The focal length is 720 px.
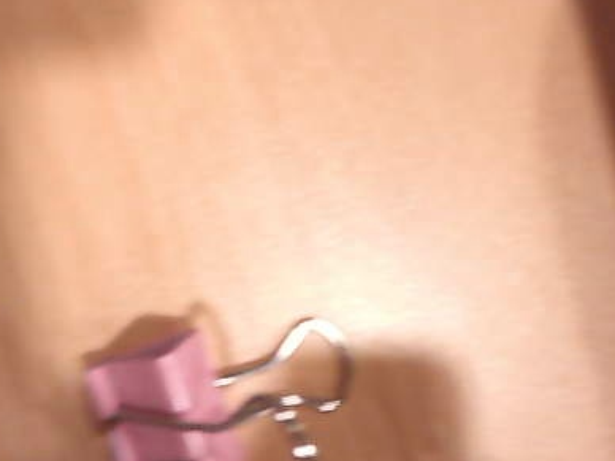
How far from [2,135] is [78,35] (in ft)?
0.06

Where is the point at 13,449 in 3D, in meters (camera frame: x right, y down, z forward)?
(-0.043, 0.032, 0.104)

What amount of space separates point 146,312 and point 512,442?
0.06 metres

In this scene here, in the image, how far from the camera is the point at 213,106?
0.346 ft

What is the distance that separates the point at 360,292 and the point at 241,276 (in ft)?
0.06

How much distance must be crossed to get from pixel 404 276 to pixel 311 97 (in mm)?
31

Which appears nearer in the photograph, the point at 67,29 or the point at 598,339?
the point at 67,29

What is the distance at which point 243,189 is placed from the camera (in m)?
0.11

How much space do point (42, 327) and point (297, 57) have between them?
55 millimetres

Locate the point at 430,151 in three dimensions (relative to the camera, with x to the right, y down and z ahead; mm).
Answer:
(19, -12, 113)

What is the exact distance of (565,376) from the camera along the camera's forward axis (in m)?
0.12

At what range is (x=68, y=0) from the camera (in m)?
0.10

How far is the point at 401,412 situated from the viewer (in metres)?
0.12

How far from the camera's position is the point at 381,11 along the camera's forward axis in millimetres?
109

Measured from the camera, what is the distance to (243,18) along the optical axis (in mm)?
105

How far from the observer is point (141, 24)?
10.2cm

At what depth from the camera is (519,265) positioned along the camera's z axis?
0.12 m

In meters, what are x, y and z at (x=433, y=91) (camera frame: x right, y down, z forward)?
(0.019, -0.022, 0.112)

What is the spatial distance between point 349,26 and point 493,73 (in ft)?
0.08
